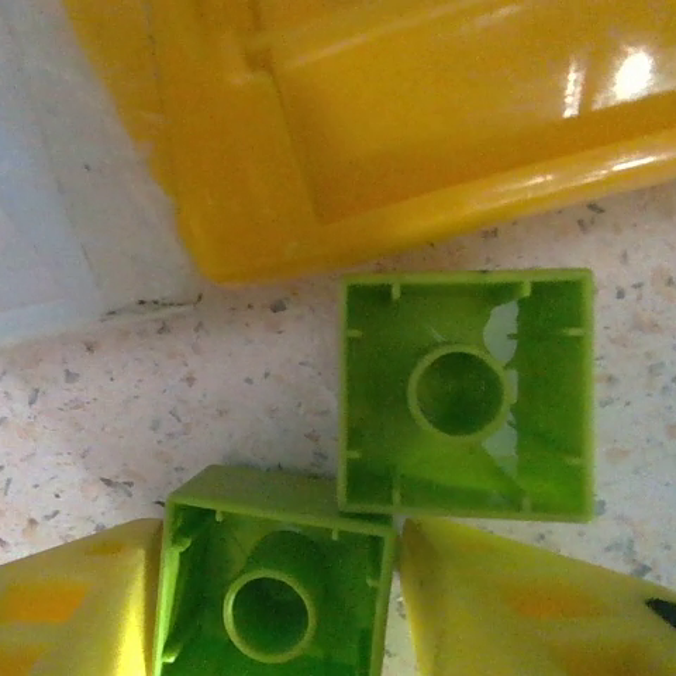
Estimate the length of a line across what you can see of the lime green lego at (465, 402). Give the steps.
True size ≈ 3.2 cm
Edges: (465, 272), (465, 514)
Size in pixels = 514 − 272 = 242 px
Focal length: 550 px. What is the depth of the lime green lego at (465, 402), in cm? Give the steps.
Depth = focal length × true size / size in pixels = 550 × 3.2 / 242 = 7.3 cm
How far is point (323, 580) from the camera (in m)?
0.087
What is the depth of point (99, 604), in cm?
6.4
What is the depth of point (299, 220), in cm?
6.0
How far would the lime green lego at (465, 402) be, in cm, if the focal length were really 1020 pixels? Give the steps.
Depth = focal length × true size / size in pixels = 1020 × 3.2 / 242 = 13.5 cm
